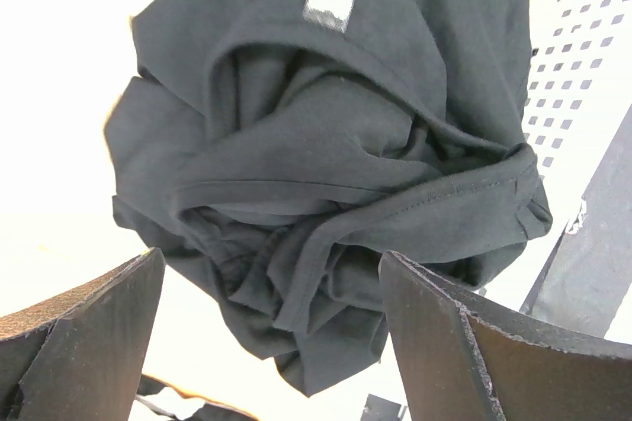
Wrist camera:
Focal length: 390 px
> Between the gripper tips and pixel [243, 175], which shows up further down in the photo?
the gripper tips
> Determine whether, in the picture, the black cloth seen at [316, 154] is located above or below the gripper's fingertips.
above
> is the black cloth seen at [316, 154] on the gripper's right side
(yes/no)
yes
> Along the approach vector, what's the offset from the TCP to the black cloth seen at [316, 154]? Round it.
3 cm
